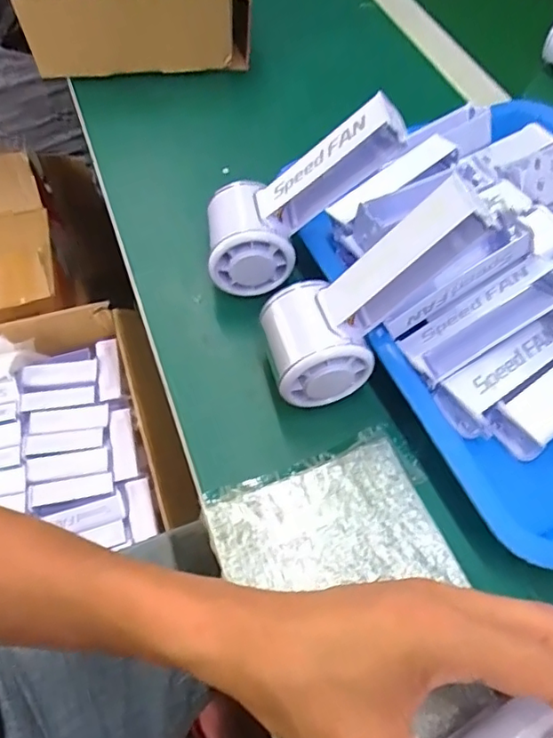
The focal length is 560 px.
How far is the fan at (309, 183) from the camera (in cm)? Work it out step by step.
Edges: (381, 91), (212, 281)
Physical size ≈ 16.6 cm
Size in the image = √((381 − 212)² + (281 − 91)²) = 254 px
Depth = focal length × physical size / size in the image = 560 × 16.6 / 254 = 36.6 cm
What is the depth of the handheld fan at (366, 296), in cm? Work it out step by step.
Edges: (273, 371), (487, 227)
Physical size ≈ 14.6 cm
Size in the image = √((487 − 273)² + (371 − 227)²) = 258 px
Depth = focal length × physical size / size in the image = 560 × 14.6 / 258 = 31.7 cm
